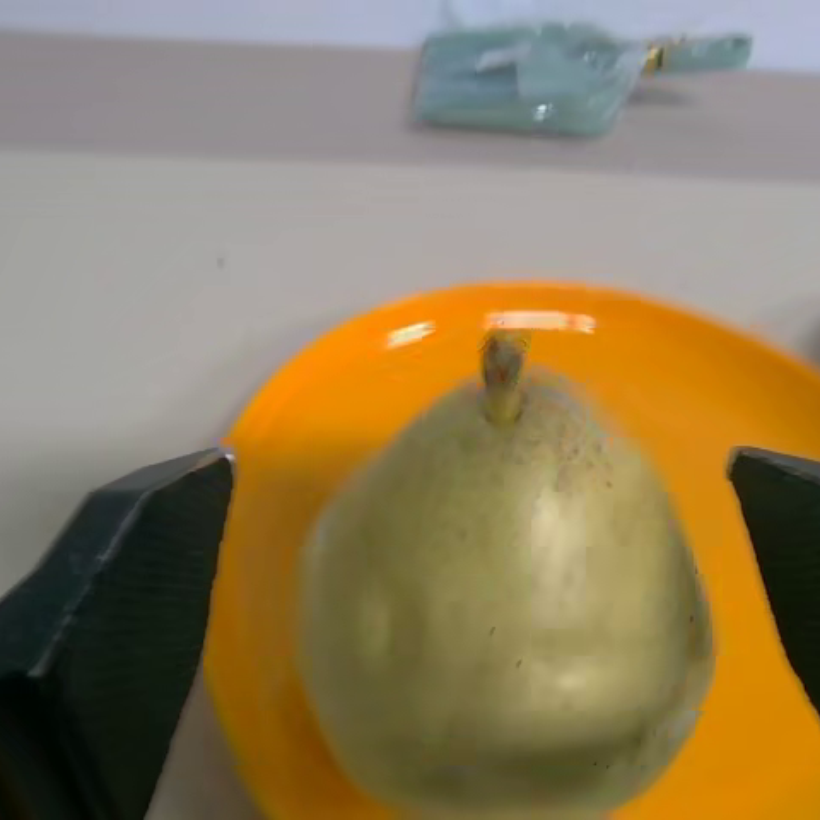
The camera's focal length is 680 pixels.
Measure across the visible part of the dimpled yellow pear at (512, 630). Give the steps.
Physical span ~ 5.8 cm
Opposite edges: (355, 476), (659, 774)
Apparent span = sqrt((659 - 355)**2 + (774 - 476)**2) = 426 px
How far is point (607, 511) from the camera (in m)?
0.088
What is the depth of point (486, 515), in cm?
8.5
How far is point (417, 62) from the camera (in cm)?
47.0
